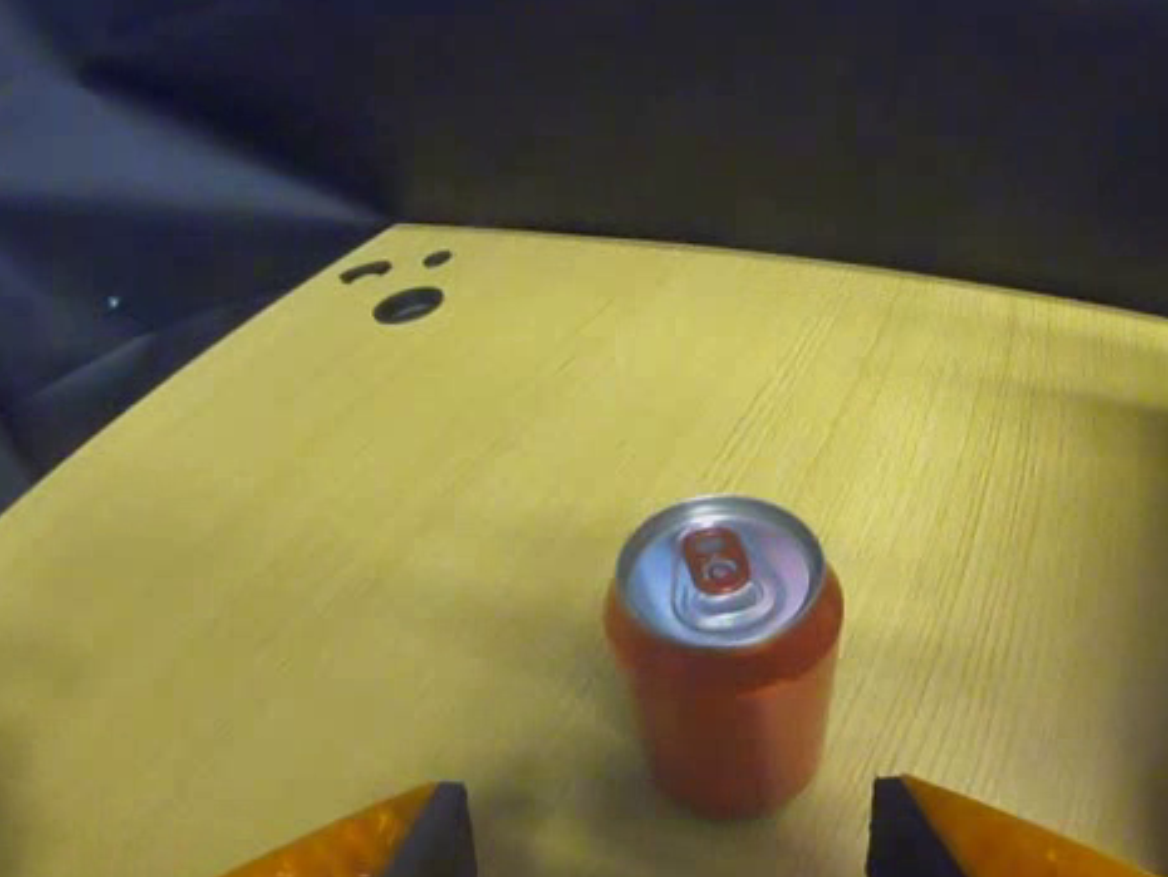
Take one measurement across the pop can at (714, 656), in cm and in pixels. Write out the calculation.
True size ≈ 5.6 cm
Opposite edges: (609, 640), (832, 675)
Apparent size = √((832 − 609)² + (675 − 640)²) = 226 px
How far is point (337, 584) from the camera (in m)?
0.362
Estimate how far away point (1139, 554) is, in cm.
31.1
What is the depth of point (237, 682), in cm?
32.2
